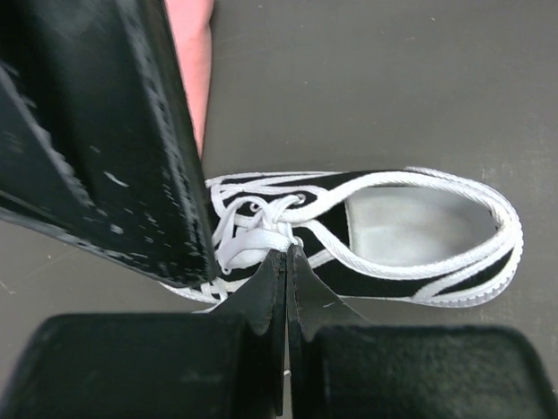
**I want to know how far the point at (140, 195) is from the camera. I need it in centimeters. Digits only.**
7.8

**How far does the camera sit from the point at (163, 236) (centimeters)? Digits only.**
8.6

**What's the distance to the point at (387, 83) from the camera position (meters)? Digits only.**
0.271

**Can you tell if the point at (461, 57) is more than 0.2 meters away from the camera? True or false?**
True.

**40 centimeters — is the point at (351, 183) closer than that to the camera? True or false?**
True.

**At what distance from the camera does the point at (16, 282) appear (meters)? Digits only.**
0.348

